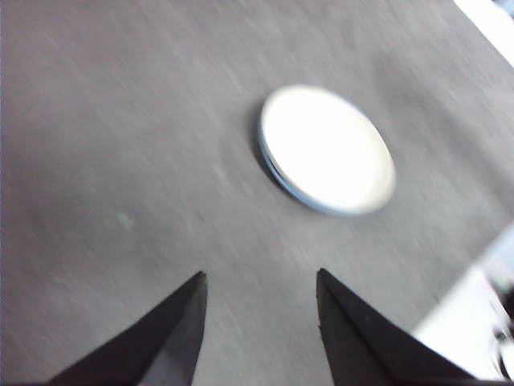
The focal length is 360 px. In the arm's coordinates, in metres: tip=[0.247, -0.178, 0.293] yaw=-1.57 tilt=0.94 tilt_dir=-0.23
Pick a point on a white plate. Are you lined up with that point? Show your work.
White plate: pixel (328, 149)
Where the gripper would land if it went straight down: (177, 370)
Error right in the picture ≈ 0.180 m
Error up in the picture ≈ 0.293 m
Picture right, in the arm's axes = (cos(yaw), sin(yaw)) = (cos(-1.57), sin(-1.57)) = (0.001, -1.000)
Picture up, in the arm's axes = (-sin(yaw), cos(yaw)) = (1.000, 0.001)
Move = error right × picture right + error up × picture up = 0.180 × (0.001, -1.000) + 0.293 × (1.000, 0.001) = (0.293, -0.180) m
Target = tip + move = (0.247, -0.178) + (0.293, -0.180) = (0.540, -0.358) m
Distance to move = √(0.293² + (-0.180)²) = 0.344 m
Lined up (within 0.02 m)? 0.344 ≥ 0.02, so no
